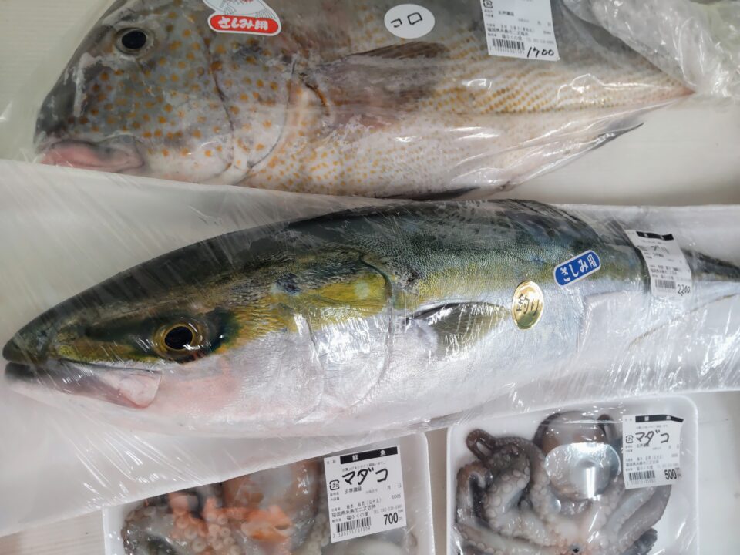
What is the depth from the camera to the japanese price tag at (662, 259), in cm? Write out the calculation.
Edge pixels: (625, 230), (690, 293)
Real span across the line of sight: about 7.0 cm
Span in the image = sqrt((690 - 625)^2 + (293 - 230)^2) = 91 px
Focal length: about 510 px
Depth = focal length * real span / span in the image = 510 * 7.0 / 91 = 39.2 cm
